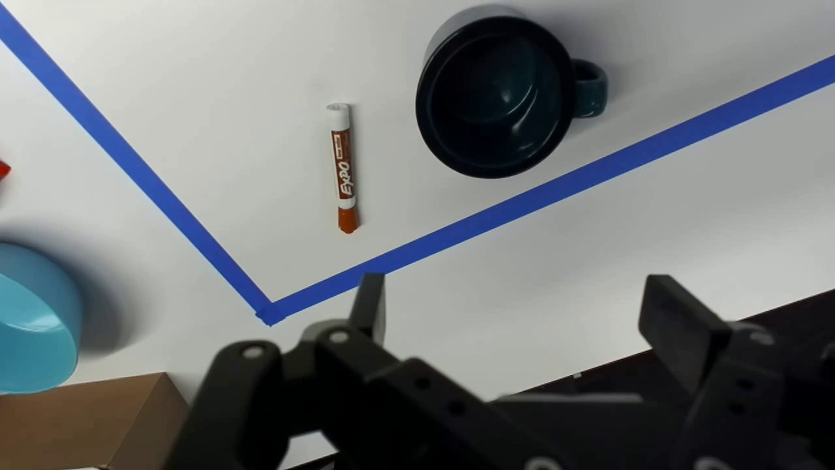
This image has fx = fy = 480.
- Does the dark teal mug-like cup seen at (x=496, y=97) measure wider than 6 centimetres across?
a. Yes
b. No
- a
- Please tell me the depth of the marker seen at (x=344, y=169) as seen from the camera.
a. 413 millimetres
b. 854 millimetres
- a
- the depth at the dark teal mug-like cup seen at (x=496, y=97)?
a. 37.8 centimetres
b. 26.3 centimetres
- a
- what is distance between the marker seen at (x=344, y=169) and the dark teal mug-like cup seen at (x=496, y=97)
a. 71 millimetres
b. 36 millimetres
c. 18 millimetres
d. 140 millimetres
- d
